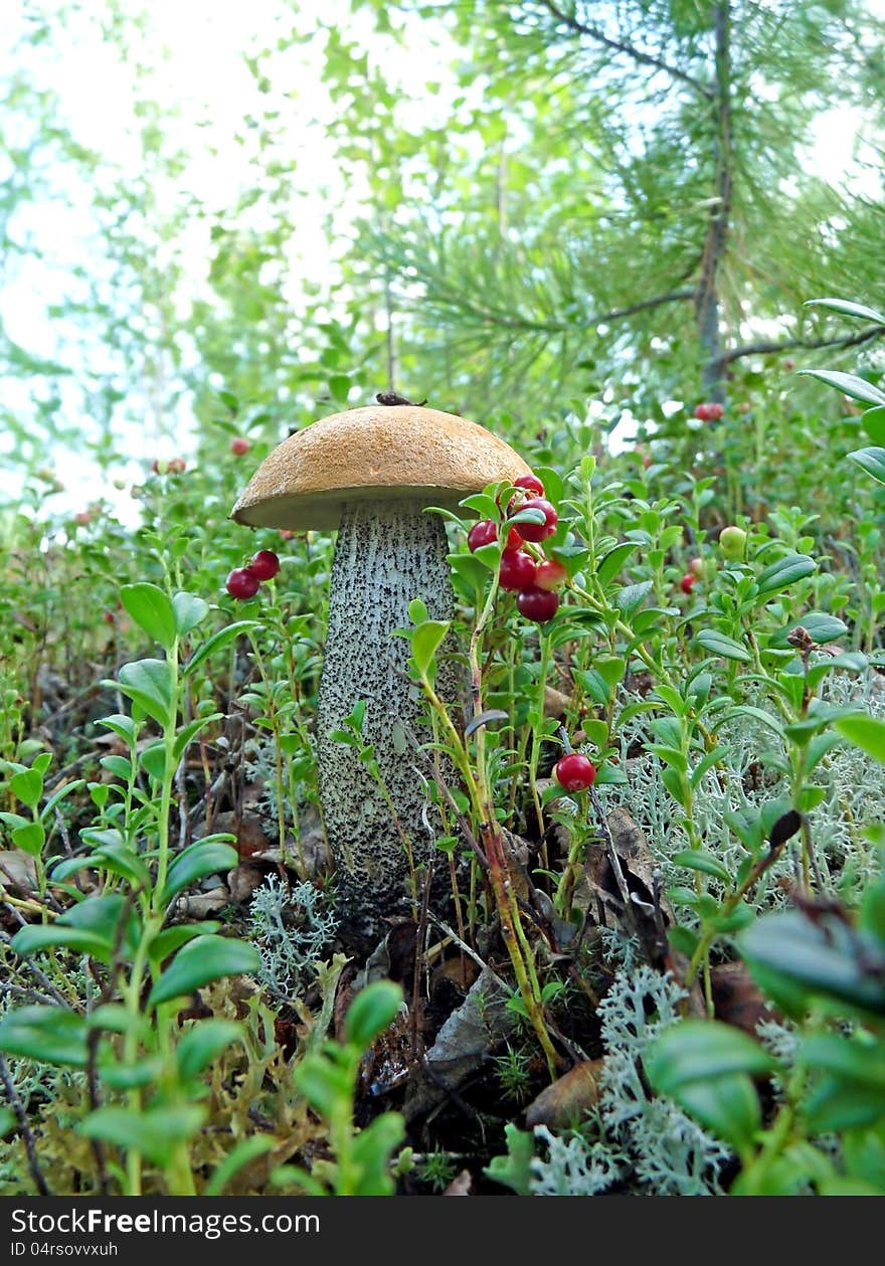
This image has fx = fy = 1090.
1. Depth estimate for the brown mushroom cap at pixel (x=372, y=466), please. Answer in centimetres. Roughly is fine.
Approximately 24 centimetres.
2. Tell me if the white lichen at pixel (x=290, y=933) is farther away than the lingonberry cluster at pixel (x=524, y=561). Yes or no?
yes
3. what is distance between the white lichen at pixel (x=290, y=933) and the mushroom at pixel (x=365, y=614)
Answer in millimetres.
The distance is about 78 millimetres.
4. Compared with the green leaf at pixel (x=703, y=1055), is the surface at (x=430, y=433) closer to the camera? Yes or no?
no
